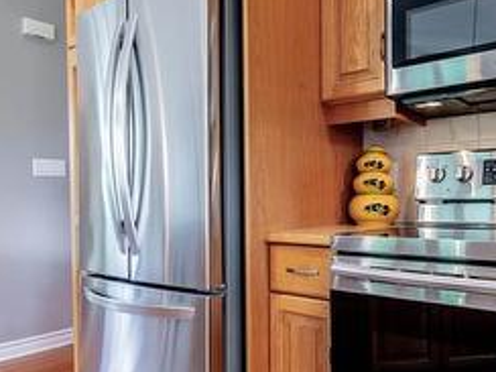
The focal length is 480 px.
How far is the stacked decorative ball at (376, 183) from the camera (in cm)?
178.6
